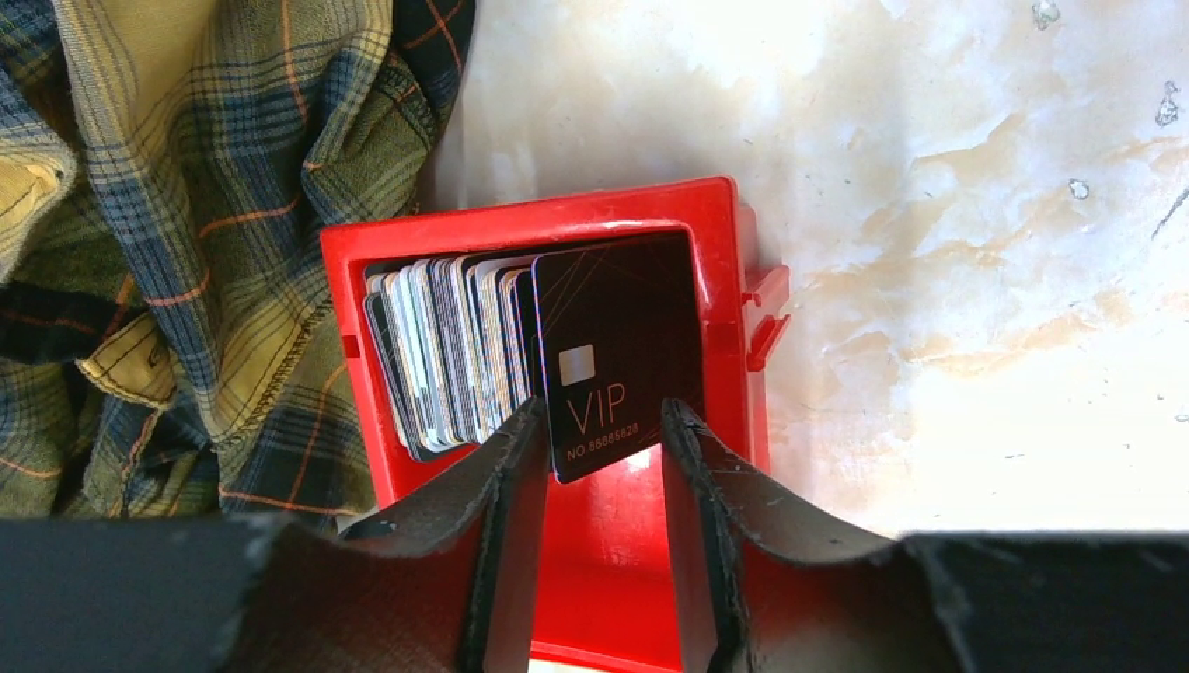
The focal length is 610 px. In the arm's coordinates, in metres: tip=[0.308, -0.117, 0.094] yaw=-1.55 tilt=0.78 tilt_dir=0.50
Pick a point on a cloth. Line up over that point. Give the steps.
Cloth: at (220, 125)
Spot straight below the gripper: (604, 415)
Offset right in the image ≈ -0.124 m
Offset up in the image ≈ 0.076 m
Image right, in the arm's axes = (cos(yaw), sin(yaw)) = (cos(-1.55), sin(-1.55)) = (0.021, -1.000)
Image up, in the arm's axes = (-sin(yaw), cos(yaw)) = (1.000, 0.021)
Move = offset right × image right + offset up × image up = -0.124 × (0.021, -1.000) + 0.076 × (1.000, 0.021) = (0.073, 0.126) m
New position = tip + move = (0.308, -0.117) + (0.073, 0.126) = (0.381, 0.009) m
Length of the move = √(0.073² + 0.126²) = 0.146 m
Lined up already (within 0.02 m)? 0.146 ≥ 0.02, so no
